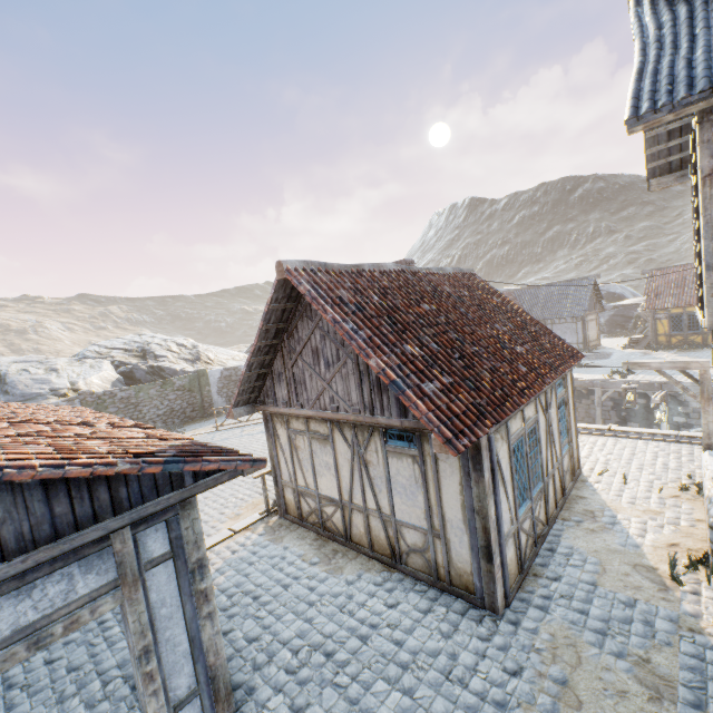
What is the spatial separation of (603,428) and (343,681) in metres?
11.4

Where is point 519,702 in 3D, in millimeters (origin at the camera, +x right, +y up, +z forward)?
(1971, -4177, 4305)

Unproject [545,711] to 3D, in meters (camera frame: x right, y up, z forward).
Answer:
(2.21, -4.16, 4.18)

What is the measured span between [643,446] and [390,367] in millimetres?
10028

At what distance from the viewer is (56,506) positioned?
339 centimetres

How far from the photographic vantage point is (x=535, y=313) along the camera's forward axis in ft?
105

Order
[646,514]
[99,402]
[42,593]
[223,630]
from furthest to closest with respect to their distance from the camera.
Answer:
[99,402]
[646,514]
[223,630]
[42,593]

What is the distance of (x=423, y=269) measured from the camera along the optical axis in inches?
380

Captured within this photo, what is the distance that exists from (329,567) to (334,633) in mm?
1580

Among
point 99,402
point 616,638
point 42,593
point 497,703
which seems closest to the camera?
point 42,593

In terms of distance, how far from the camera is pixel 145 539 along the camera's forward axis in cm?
398

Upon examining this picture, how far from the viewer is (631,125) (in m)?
5.00

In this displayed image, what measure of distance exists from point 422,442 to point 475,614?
2.75 metres

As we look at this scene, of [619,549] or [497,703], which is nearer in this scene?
[497,703]

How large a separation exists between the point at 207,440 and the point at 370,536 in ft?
43.6

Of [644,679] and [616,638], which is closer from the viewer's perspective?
[644,679]

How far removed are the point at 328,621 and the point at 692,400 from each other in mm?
19045

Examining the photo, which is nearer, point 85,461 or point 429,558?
point 85,461

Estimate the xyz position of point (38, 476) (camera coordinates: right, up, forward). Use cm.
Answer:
(-286, -108, 321)

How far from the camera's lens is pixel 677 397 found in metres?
16.7

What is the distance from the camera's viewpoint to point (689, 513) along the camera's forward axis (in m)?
7.36

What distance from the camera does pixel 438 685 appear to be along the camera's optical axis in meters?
4.63

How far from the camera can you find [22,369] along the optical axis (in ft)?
68.0
